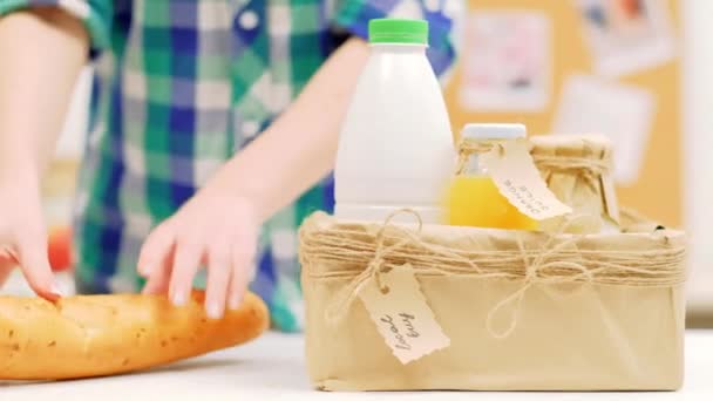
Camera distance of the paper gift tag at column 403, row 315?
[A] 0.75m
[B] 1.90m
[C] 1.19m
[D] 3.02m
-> C
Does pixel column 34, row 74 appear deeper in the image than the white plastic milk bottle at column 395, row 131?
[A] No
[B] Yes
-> B
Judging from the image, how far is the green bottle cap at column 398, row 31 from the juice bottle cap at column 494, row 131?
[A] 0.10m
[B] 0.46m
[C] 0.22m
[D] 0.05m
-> A
